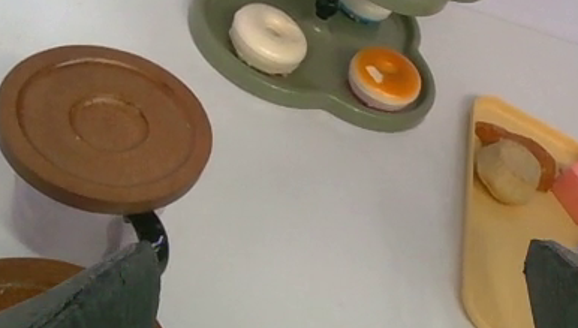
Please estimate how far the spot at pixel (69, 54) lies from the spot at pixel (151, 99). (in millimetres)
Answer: 49
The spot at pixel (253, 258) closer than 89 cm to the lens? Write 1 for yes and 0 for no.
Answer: 1
